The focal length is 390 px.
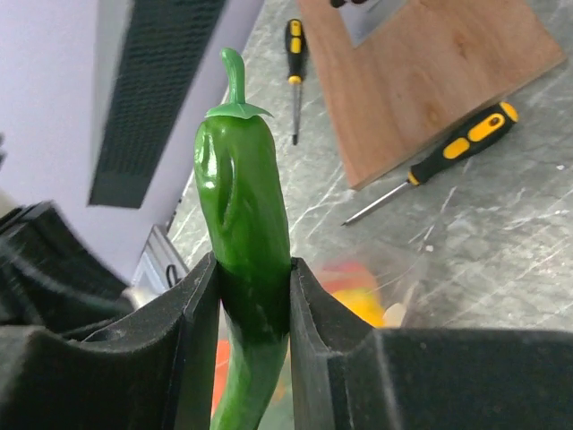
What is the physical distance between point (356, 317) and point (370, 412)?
5.0 cm

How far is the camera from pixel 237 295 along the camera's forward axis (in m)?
0.128

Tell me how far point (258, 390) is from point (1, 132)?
692 mm

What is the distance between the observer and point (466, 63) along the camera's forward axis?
1.221ft

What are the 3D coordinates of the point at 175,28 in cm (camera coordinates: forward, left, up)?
(19.1, 5.6, 9.3)

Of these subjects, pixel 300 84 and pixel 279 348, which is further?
pixel 300 84

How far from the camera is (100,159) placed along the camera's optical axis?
0.884 ft

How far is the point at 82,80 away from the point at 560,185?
2.267ft

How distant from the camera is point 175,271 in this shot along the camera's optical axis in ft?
2.372

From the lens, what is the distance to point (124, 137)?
0.833 feet

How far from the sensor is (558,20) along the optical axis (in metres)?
0.332

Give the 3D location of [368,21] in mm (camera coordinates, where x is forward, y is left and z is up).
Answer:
(480, -100, 239)

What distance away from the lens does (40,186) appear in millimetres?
681

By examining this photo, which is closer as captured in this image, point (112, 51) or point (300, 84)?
point (112, 51)

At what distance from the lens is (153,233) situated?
83.7 cm

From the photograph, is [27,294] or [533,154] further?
[533,154]

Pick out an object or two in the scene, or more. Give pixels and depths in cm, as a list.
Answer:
- green chili pepper (243,206): 11.8 cm

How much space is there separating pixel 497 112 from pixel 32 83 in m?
0.668
